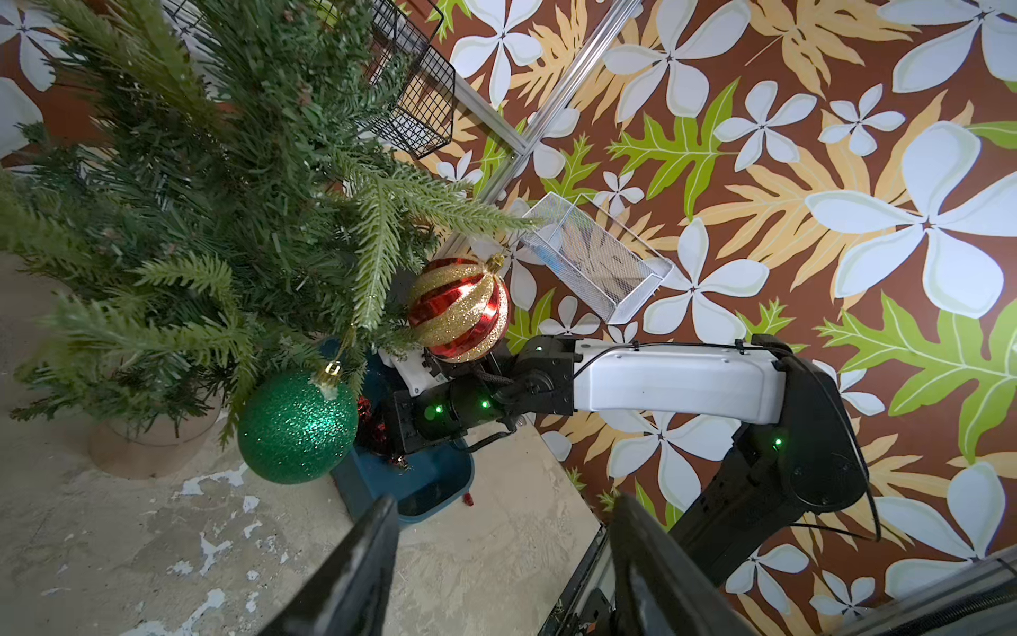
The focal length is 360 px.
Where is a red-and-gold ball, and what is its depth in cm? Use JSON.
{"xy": [461, 306], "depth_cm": 23.4}
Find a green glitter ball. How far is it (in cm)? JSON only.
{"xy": [298, 429], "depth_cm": 17.5}
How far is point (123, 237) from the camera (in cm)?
16.4
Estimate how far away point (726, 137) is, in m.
0.664
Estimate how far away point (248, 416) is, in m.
0.176
